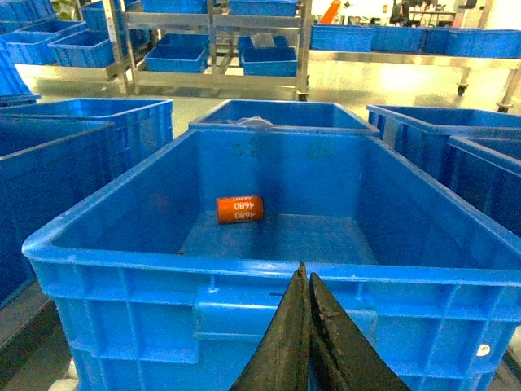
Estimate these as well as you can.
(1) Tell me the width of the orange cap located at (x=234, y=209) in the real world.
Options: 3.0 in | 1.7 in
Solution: 1.7 in
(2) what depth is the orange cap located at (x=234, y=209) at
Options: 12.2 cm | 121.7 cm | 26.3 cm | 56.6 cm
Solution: 56.6 cm
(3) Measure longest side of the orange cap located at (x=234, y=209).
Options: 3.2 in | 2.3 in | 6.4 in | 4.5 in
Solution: 3.2 in
